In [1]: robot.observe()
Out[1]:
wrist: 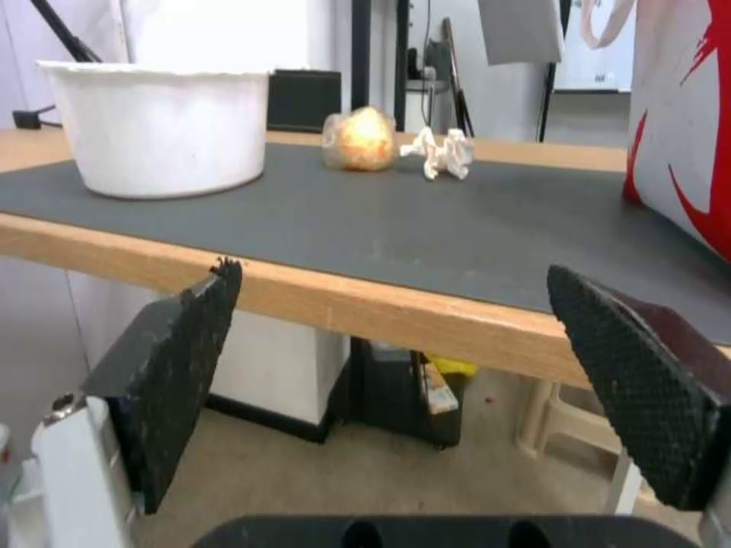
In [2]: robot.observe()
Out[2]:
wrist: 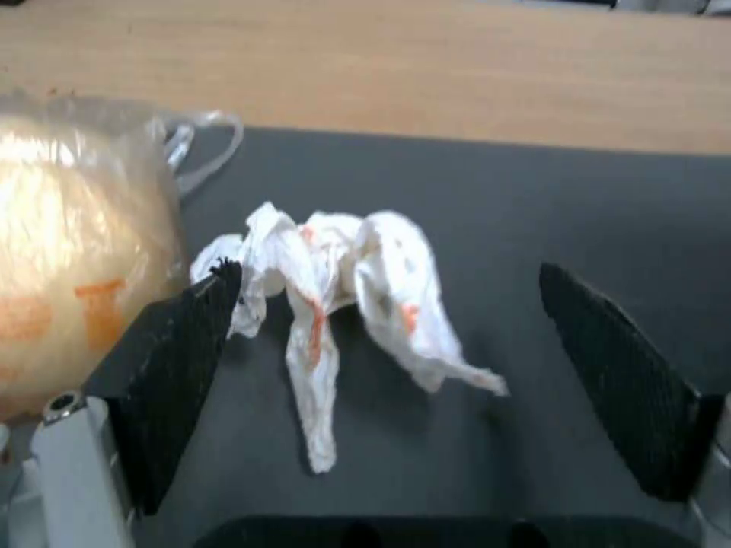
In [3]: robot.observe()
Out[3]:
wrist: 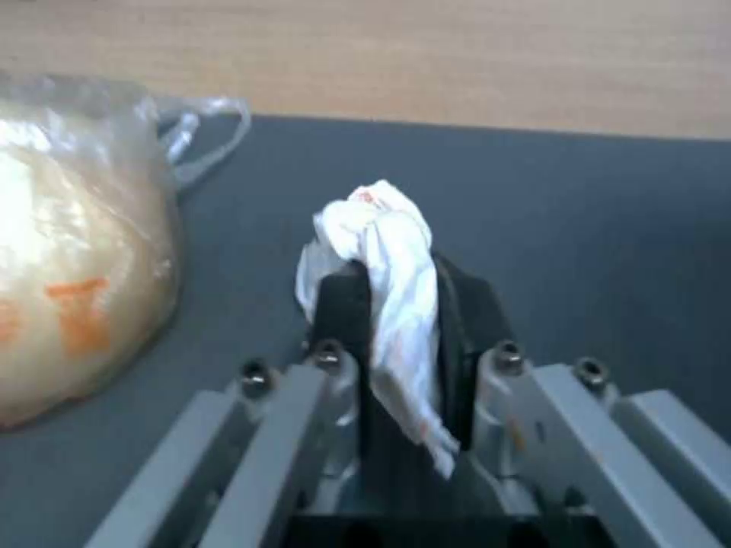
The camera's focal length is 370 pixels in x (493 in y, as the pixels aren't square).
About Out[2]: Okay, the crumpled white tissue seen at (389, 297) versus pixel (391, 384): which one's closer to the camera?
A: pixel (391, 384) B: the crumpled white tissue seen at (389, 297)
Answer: B
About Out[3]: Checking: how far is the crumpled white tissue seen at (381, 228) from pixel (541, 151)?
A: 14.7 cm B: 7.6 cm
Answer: A
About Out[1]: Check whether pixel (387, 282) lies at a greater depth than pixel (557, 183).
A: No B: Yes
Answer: A
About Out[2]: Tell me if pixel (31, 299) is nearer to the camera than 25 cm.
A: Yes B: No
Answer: A
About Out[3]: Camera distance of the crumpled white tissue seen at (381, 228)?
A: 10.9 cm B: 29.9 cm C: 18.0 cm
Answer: A
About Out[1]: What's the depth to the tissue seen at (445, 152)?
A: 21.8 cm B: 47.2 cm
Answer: B
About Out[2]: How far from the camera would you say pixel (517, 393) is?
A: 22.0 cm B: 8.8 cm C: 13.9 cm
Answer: C
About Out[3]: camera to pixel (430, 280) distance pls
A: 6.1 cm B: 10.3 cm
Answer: B
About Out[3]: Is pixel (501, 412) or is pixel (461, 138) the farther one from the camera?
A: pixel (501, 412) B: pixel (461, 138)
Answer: B
